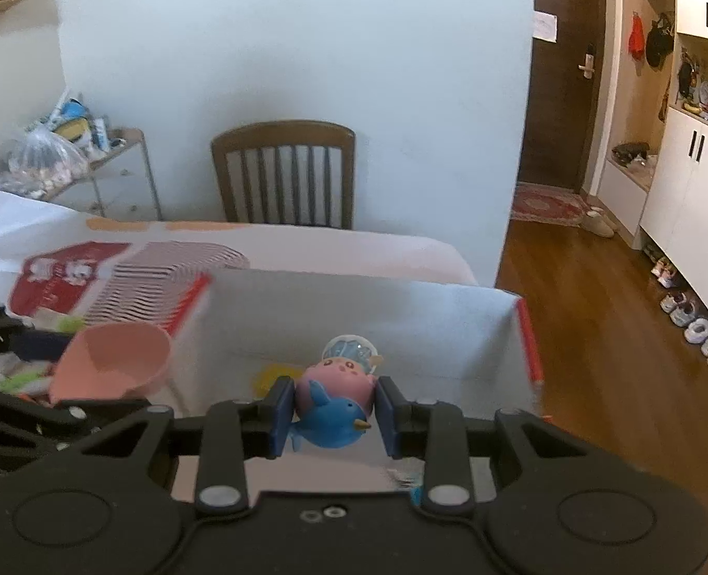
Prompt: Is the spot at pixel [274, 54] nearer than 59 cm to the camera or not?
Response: No

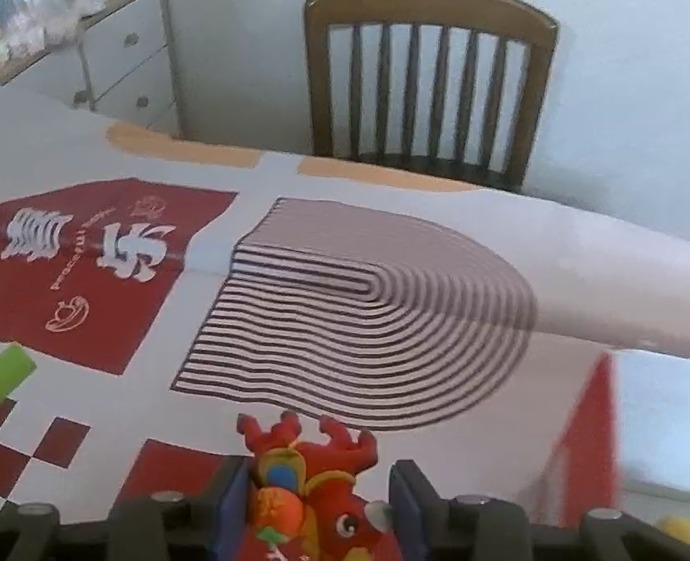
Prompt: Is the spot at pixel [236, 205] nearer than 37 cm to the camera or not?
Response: No

